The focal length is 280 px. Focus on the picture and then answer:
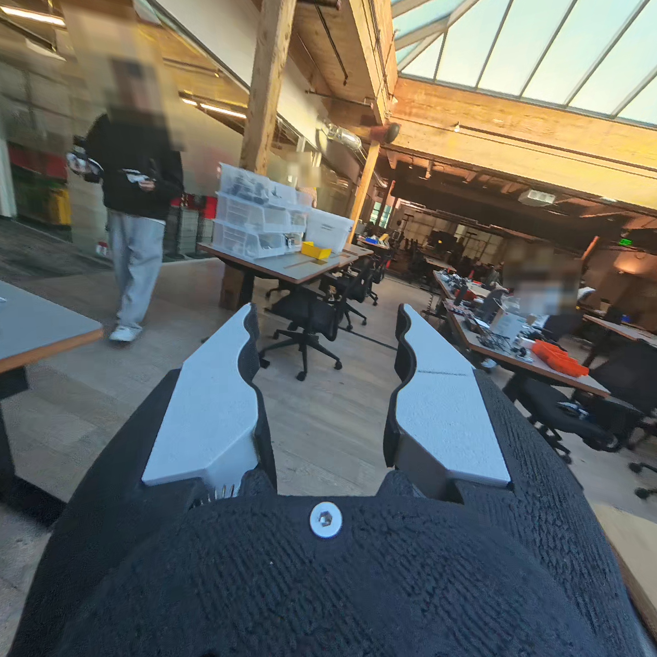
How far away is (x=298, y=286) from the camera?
1.83 m

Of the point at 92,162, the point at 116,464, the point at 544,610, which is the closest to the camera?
the point at 544,610

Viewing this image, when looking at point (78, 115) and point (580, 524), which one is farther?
point (78, 115)

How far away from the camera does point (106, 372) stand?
1.62m

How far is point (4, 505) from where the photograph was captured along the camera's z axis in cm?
94.8

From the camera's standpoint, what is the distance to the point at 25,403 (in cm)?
130.7

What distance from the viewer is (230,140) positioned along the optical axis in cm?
386.5

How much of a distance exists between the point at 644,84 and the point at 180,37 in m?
6.92

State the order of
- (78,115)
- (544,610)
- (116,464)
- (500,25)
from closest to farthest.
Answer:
(544,610) < (116,464) < (78,115) < (500,25)

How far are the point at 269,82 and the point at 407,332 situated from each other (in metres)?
2.82

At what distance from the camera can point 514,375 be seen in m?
1.66

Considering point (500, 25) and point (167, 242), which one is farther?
point (500, 25)

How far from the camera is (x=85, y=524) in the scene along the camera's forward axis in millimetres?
53

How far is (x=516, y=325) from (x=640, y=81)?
6315 millimetres

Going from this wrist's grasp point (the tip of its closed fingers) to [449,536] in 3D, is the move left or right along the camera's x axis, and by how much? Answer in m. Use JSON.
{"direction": "right", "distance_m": 0.021}

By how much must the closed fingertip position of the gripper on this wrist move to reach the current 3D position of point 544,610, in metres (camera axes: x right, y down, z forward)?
(0.032, 0.055, -0.113)

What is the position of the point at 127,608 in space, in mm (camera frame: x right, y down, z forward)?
(-30, 41, 41)

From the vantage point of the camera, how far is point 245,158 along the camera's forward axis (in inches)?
92.85

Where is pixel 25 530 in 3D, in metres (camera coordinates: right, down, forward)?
(-0.996, 0.665, 0.905)

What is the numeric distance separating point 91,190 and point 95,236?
0.49 meters

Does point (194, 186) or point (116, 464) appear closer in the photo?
point (116, 464)

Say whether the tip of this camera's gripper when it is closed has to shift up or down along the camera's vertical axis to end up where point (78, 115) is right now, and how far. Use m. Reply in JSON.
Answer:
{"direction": "up", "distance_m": 2.163}

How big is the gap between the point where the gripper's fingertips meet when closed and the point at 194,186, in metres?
4.30

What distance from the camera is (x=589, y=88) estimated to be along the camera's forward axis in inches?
190.57

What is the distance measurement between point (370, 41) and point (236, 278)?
3805mm

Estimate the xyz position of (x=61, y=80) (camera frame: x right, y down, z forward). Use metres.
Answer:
(-2.665, -2.477, 2.754)

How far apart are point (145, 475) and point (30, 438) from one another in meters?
1.71
